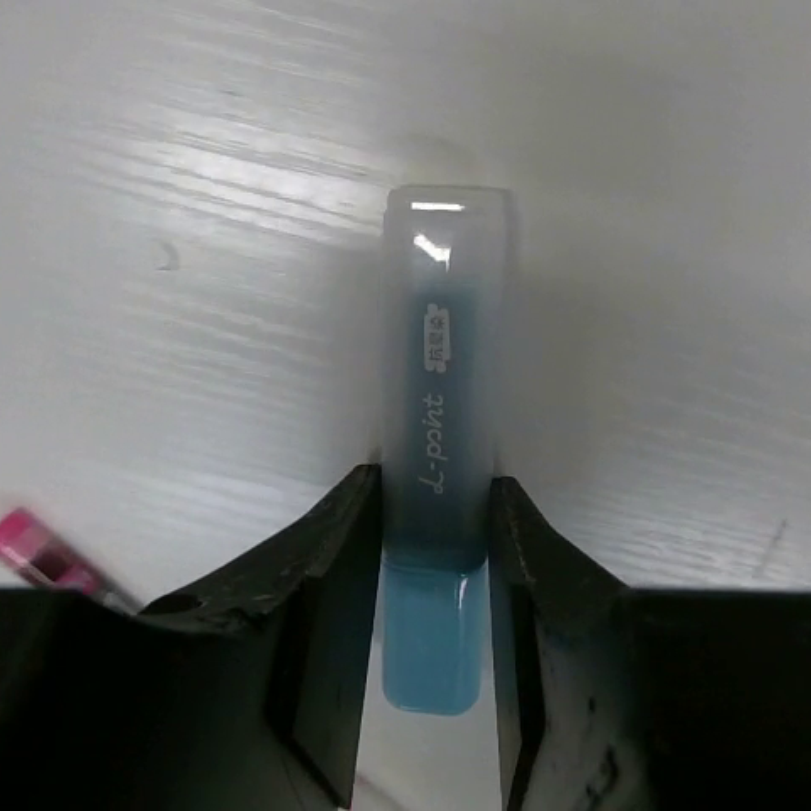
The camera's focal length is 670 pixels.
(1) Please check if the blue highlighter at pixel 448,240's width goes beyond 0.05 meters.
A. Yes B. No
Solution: B. No
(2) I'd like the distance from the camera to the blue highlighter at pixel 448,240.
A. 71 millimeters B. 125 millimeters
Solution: B. 125 millimeters
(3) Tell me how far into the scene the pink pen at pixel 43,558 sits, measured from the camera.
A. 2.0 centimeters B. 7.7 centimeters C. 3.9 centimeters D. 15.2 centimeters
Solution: D. 15.2 centimeters
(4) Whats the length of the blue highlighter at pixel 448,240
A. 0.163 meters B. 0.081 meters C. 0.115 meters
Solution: C. 0.115 meters
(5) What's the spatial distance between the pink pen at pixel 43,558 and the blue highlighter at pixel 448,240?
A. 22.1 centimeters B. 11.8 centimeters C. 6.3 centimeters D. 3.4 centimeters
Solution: B. 11.8 centimeters
